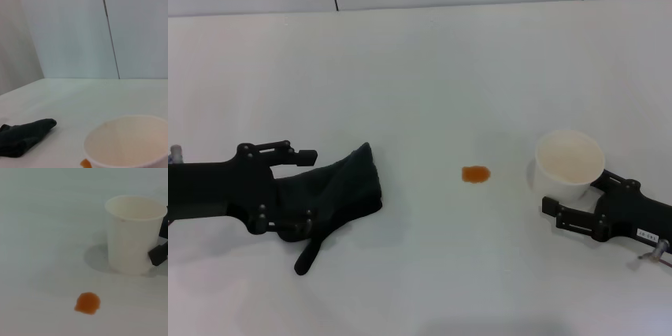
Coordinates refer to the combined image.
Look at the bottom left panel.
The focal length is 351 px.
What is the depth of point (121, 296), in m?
0.40
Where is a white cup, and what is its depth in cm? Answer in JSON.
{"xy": [133, 233], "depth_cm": 38.5}
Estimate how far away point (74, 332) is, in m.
0.35
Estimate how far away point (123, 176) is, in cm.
76.4
